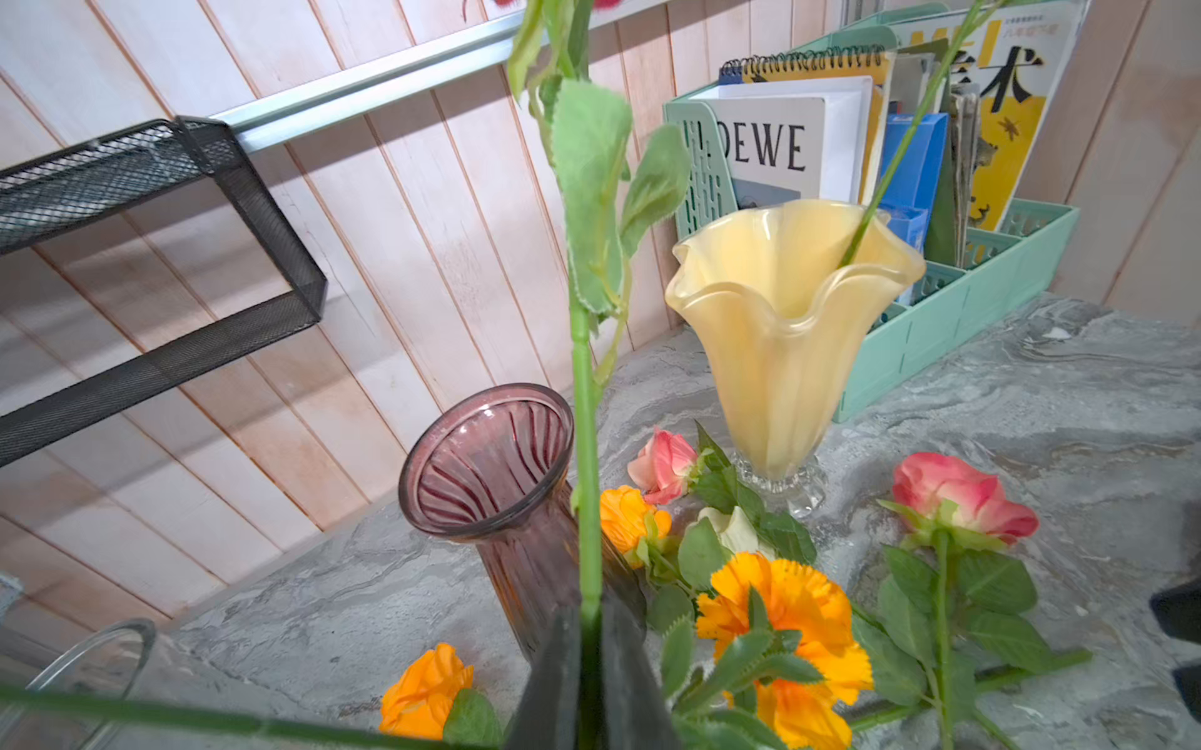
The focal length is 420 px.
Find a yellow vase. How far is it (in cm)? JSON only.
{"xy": [773, 350], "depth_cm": 23.6}
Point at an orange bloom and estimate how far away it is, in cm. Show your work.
Pixel: (419, 701)
Edge pixels: (400, 680), (451, 708)
Size in pixels = sqrt((451 - 400)^2 + (708 - 680)^2) = 58 px
Actual size ≈ 4.1 cm
Depth = focal length * actual size / size in pixels = 420 * 4.1 / 58 = 29.7 cm
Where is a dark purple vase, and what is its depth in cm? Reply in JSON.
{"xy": [485, 490], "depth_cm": 24.0}
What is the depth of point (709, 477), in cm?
35.6
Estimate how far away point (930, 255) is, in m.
0.475
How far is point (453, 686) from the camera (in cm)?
31.1
